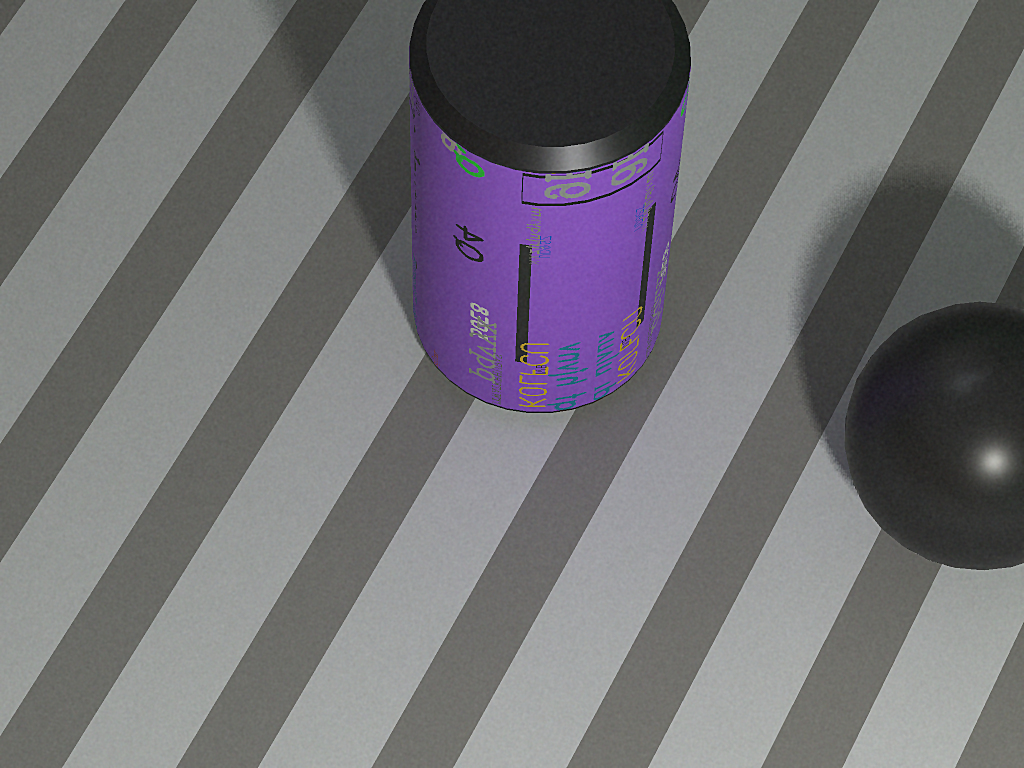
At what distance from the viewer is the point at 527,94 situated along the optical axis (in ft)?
2.43

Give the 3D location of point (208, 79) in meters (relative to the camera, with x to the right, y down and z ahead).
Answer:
(-0.084, -0.084, 0.890)

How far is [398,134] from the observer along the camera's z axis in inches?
34.74

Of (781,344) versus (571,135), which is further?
(781,344)

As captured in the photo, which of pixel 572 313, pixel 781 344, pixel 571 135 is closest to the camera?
pixel 571 135

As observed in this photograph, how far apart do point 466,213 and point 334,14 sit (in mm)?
158

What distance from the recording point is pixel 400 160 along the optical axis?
878 mm

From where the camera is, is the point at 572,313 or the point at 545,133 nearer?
the point at 545,133

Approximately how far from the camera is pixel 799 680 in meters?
0.80

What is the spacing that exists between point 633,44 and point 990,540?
149 mm

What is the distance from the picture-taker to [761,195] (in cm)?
87.5

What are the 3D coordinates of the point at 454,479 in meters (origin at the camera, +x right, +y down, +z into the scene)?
(-0.015, 0.025, 0.830)

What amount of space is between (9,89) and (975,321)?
0.919 feet

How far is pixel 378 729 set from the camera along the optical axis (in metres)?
0.80

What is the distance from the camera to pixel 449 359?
830 millimetres

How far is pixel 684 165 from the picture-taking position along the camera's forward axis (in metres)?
0.88

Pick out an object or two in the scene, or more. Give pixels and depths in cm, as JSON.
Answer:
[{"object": "ball", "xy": [945, 436], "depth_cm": 77.0}]

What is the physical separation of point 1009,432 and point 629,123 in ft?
0.39
